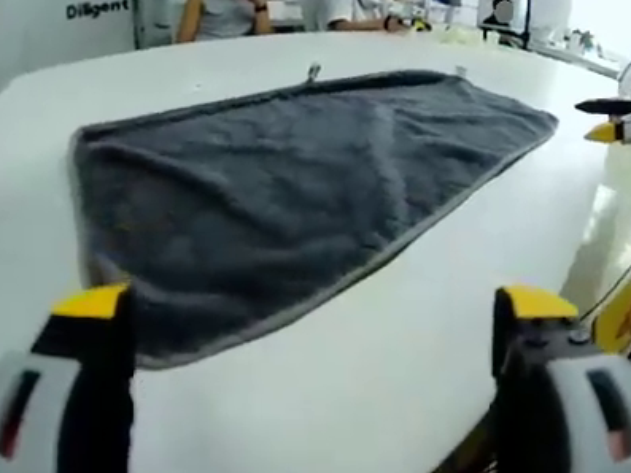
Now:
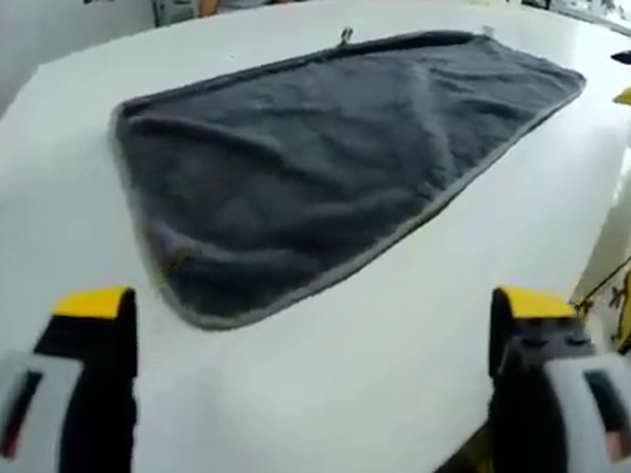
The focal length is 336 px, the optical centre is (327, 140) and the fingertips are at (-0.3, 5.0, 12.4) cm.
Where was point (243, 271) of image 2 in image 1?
[176, 313]
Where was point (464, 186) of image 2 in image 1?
[419, 234]
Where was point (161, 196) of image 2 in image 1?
[107, 228]
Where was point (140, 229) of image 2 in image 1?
[83, 260]
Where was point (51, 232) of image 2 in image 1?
[3, 251]
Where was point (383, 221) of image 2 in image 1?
[327, 270]
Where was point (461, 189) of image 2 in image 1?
[415, 238]
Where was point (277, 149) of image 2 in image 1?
[224, 188]
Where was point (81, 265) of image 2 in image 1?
[27, 289]
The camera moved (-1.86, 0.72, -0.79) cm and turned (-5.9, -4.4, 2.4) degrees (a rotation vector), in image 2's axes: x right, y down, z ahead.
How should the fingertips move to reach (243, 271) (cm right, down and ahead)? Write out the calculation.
In image 1: (176, 313)
Lens distortion: too large to triangulate
Estimated depth: about 17.9 cm
Right of the camera: about -4.8 cm
Down from the camera: about 7.6 cm
From the fingertips = (right, down, depth) - fingertips = (-4.8, 7.6, 17.9) - (-0.3, 5.0, 12.4) = (-4.5, 2.6, 5.5) cm
Is that point where the fingertips would close? no
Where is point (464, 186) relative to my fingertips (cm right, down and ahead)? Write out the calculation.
In image 1: (419, 234)
Lens distortion: too large to triangulate
Estimated depth: about 24.9 cm
Right of the camera: about 10.9 cm
Down from the camera: about 3.7 cm
From the fingertips = (right, down, depth) - fingertips = (10.9, 3.7, 24.9) - (-0.3, 5.0, 12.4) = (11.2, -1.3, 12.5) cm
Is that point where the fingertips would close? no
